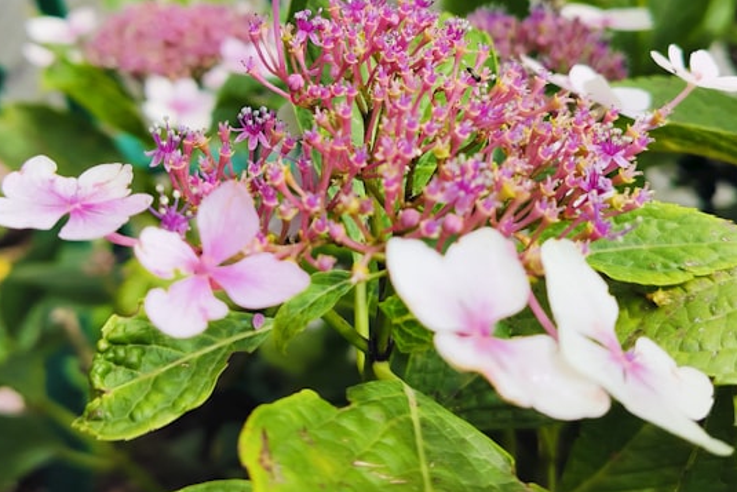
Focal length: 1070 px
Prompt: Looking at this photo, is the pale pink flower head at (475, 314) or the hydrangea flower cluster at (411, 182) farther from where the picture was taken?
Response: the hydrangea flower cluster

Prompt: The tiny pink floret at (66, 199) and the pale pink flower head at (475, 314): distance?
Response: ~7 centimeters

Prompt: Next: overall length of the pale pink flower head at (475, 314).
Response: ~3 centimeters

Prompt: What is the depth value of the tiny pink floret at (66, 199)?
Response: ~18 centimeters

